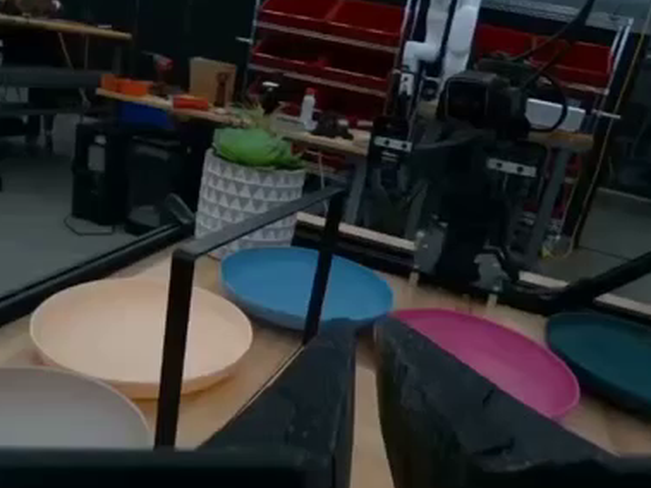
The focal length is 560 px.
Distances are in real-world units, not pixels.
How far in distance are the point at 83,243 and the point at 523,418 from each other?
329.1cm

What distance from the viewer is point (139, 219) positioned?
345.7 centimetres

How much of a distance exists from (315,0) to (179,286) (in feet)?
13.81

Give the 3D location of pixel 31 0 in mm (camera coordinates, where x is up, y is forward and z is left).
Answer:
(1700, 3867, 2056)

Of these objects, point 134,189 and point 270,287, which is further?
point 134,189

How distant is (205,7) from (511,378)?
168.70 inches

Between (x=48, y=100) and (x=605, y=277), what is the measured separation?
410.9cm

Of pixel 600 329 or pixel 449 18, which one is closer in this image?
pixel 600 329

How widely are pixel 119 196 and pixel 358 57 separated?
1932mm

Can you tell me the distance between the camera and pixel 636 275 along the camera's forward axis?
0.76 metres

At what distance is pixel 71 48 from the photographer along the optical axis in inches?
160.89

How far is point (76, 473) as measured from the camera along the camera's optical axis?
1.35 inches

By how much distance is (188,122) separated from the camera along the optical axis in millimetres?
3395

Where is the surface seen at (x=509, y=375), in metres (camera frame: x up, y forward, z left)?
(-0.133, 0.561, -0.186)

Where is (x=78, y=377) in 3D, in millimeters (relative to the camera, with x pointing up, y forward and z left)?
(-91, 377, 169)

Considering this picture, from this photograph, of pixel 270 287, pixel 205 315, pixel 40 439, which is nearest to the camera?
pixel 40 439

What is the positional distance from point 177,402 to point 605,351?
0.59 metres

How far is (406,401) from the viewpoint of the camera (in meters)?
0.08

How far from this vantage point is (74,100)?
4.06 metres

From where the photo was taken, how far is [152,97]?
346.3 centimetres

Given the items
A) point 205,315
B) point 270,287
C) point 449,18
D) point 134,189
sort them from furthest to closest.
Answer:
point 134,189 → point 449,18 → point 270,287 → point 205,315

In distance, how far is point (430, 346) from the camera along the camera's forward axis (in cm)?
9.0

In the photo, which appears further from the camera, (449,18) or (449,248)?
(449,18)
